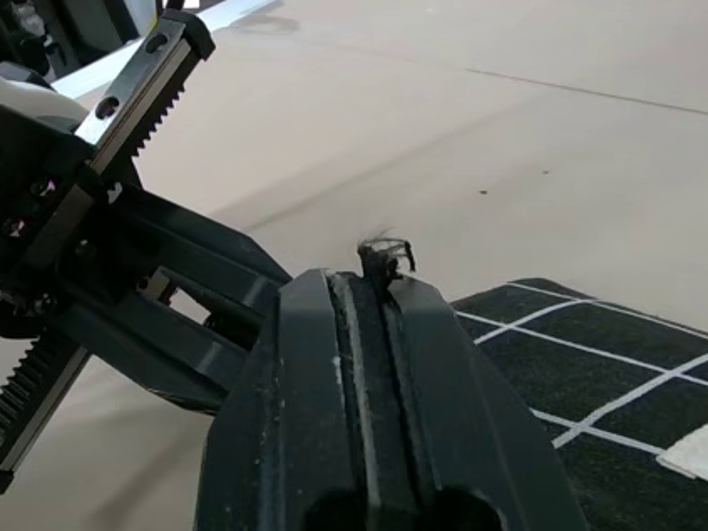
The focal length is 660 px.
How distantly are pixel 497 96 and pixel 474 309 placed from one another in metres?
0.183

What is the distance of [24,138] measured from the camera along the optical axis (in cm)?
14.2

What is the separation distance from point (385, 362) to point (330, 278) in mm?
17

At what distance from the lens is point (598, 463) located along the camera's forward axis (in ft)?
0.423

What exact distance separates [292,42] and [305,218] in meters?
0.281

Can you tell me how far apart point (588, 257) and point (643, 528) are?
12.4 centimetres

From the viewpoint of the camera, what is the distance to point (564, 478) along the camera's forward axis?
0.210 ft

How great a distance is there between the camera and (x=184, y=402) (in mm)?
131

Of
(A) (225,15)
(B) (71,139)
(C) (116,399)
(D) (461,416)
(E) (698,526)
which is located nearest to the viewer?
(D) (461,416)

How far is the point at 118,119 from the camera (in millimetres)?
142

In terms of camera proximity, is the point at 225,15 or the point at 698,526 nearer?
the point at 698,526

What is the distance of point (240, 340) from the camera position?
13.9cm

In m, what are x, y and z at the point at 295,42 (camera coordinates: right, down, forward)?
(-0.047, -0.182, 0.527)

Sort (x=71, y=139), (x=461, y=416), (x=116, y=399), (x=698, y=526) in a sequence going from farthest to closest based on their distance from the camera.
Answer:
(x=116, y=399), (x=71, y=139), (x=698, y=526), (x=461, y=416)

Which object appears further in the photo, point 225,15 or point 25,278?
point 225,15

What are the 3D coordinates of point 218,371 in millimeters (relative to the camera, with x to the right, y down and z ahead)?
(-26, 21, 128)

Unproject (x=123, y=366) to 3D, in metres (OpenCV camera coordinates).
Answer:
(-0.048, 0.021, 0.135)

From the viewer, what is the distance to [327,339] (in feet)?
0.239

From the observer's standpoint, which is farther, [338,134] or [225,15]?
[225,15]

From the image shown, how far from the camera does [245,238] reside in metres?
0.142

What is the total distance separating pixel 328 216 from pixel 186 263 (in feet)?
0.527

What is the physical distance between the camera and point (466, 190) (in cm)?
28.4

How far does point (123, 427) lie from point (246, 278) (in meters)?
0.116
